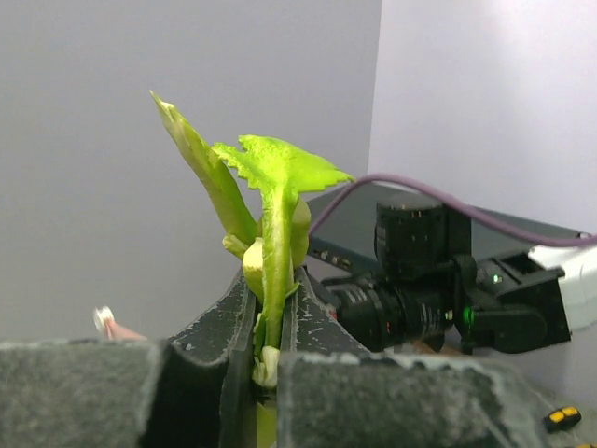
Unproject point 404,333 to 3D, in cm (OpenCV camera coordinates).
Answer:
(8.2, 8.5, 31.0)

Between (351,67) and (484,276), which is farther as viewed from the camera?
(351,67)

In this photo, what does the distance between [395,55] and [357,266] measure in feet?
1.801

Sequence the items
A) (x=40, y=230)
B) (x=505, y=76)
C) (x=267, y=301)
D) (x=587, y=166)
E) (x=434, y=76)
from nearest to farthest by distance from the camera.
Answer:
(x=267, y=301) → (x=40, y=230) → (x=587, y=166) → (x=505, y=76) → (x=434, y=76)

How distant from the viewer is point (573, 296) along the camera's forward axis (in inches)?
12.03

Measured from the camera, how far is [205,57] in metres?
0.680

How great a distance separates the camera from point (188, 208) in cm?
72.5

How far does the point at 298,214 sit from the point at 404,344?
23.8 cm

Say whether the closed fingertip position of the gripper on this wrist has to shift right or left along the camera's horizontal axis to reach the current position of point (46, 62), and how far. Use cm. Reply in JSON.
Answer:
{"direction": "left", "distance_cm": 33.2}

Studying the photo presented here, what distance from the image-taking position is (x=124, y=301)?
0.685 m

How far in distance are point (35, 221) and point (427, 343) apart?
1.792 feet

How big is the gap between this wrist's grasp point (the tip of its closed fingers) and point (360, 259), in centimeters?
47.3

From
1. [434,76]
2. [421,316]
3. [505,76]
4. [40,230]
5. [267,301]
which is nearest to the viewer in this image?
[267,301]

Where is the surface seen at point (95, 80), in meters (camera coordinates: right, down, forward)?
(-0.295, -0.208, 0.579)

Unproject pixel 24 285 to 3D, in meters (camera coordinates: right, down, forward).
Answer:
(-0.399, 0.089, 0.578)

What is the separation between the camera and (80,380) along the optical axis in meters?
0.032

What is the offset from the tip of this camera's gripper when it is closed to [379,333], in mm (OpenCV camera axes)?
(67, 63, 151)

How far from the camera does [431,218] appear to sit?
0.298 meters

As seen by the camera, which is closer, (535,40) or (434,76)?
(535,40)

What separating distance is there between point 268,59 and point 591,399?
873mm

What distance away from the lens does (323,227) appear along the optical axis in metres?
0.702

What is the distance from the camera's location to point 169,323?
754 millimetres

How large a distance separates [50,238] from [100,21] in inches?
12.60

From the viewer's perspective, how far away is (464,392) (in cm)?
3.2

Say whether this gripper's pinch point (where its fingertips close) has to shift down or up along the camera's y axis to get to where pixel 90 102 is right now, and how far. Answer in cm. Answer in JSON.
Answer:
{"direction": "up", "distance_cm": 19.5}

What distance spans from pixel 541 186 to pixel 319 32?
52.5cm

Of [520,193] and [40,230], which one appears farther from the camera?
[520,193]
